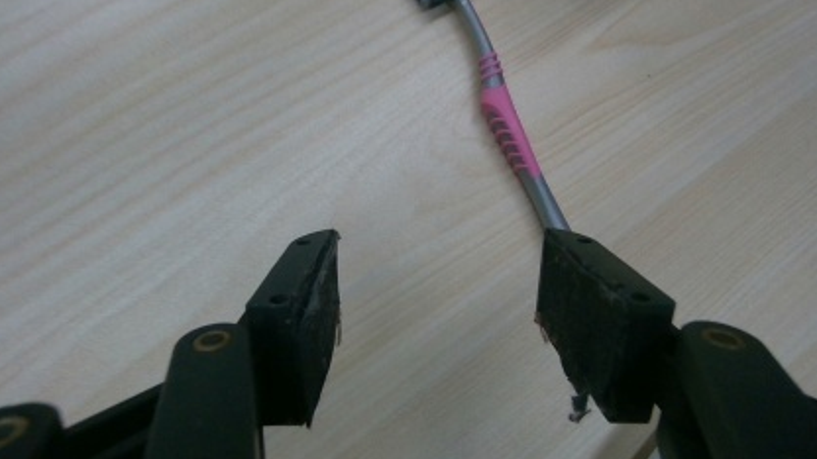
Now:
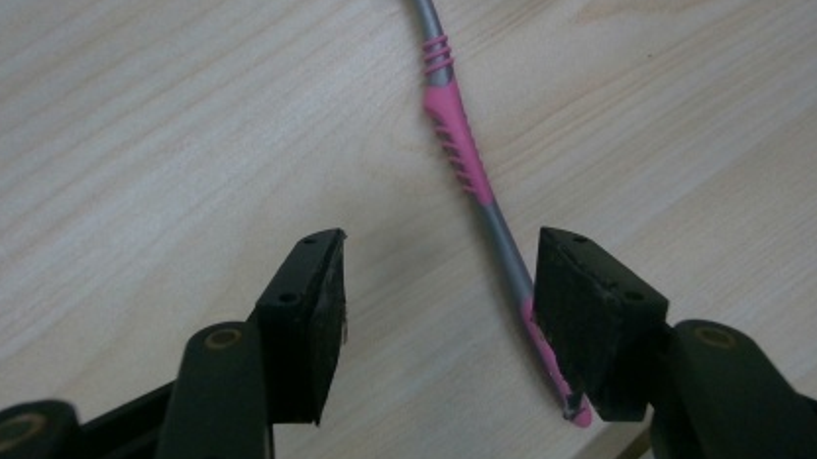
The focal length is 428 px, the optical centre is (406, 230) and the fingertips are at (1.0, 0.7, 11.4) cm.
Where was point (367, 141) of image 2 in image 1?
[435, 132]
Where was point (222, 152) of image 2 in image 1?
[320, 137]
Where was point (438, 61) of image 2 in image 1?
[491, 70]
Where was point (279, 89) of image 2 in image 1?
[366, 92]
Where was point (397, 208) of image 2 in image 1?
[461, 186]
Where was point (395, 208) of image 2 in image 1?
[460, 186]
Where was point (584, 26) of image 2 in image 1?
[597, 52]
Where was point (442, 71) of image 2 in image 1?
[495, 77]
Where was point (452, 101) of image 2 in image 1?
[505, 98]
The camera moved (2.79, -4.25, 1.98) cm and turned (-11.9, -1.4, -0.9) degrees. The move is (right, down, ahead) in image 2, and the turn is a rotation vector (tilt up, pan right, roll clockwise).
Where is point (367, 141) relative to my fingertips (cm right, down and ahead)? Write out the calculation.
Same point in image 1: (435, 132)
Lens distortion: small
Corrected for the turn = (435, 132) rotated by (11.9, 1.4, 0.9) degrees = (450, 33)
Shift in y = 33 − 141 = -108 px
Pixels from centre = 33 − 230 = -197 px
Depth = (focal length × move down − pixels from centre × move ahead) / shift = (428 × (-4.25) − (-197) × 1.98) / (-108) = (-1819 − (-390.06)) / (-108) = -1428.94 / (-108) = 13.2 cm
Right of the camera = (x − centre x) × depth / focal length = (367 − 406) × 13.2 / 428 = -1.2 cm
Down from the camera = (y − centre y) × depth / focal length = (141 − 230) × 13.2 / 428 = -2.7 cm
From the fingertips = (right, down, depth) − fingertips = (-1.2, -2.7, 13.2) − (1.0, 0.7, 11.4) = (-2.2, -3.4, 1.8) cm
If I closed now, would that point be between the fingertips? no
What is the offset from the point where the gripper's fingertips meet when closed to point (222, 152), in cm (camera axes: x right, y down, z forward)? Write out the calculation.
Same point in image 1: (320, 137)
Lens distortion: small
Corrected for the turn = (320, 137) rotated by (11.9, 1.4, 0.9) degrees = (327, 37)
Shift in y = 37 − 152 = -115 px
Pixels from centre = 37 − 230 = -193 px
Depth = (focal length × move down − pixels from centre × move ahead) / shift = (428 × (-4.25) − (-193) × 1.98) / (-115) = (-1819 − (-382.14)) / (-115) = -1436.86 / (-115) = 12.5 cm
Right of the camera = (x − centre x) × depth / focal length = (222 − 406) × 12.5 / 428 = -5.4 cm
Down from the camera = (y − centre y) × depth / focal length = (152 − 230) × 12.5 / 428 = -2.3 cm
From the fingertips = (right, down, depth) − fingertips = (-5.4, -2.3, 12.5) − (1.0, 0.7, 11.4) = (-6.4, -3.0, 1.1) cm
If I closed now, would that point be between the fingertips? no
